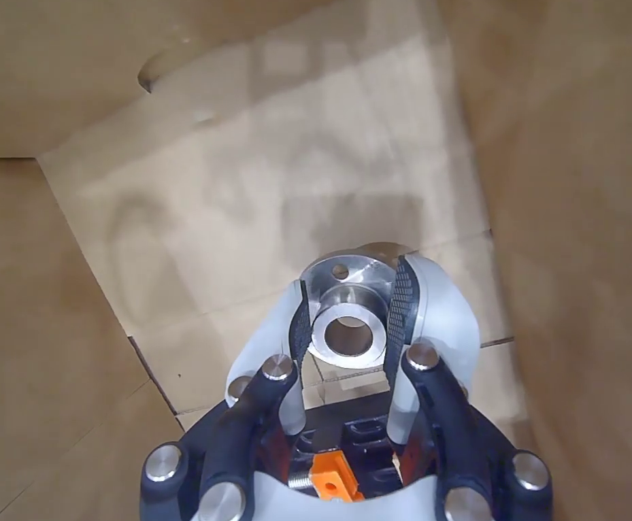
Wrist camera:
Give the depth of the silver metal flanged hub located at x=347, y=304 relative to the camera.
4.7 in.
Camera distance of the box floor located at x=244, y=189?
7.1 in.
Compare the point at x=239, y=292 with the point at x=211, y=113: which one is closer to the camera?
The point at x=211, y=113.
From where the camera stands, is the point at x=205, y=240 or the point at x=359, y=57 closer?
The point at x=359, y=57.
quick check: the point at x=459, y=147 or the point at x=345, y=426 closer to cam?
The point at x=459, y=147.
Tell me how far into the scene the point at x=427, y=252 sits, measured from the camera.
6.7 in.
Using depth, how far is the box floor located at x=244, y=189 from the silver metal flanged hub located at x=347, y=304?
3.7 in.
